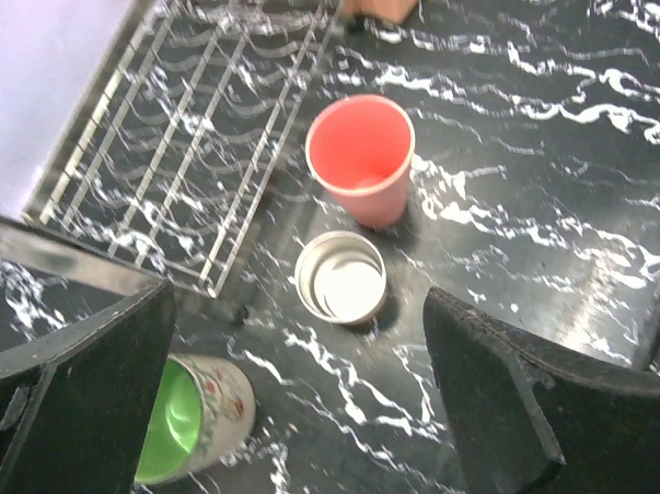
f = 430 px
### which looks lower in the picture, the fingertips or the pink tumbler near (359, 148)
In the picture, the fingertips appear lower than the pink tumbler near (359, 148).

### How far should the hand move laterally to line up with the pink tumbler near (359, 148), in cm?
5.4 cm right, approximately.

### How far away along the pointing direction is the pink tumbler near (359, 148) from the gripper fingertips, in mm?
Roughly 245 mm.

